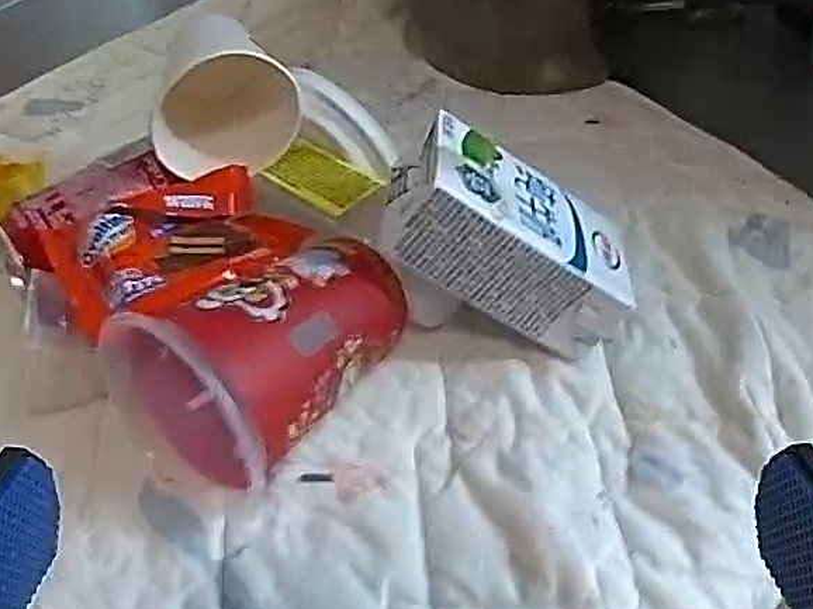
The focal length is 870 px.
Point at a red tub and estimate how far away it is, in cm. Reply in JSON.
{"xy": [263, 367], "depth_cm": 31.0}
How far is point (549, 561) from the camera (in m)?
0.299
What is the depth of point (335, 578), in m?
0.304
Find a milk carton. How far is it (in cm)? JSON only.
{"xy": [516, 248], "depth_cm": 34.6}
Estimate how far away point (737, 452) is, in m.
0.330
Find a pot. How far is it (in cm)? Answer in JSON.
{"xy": [516, 16], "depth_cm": 54.3}
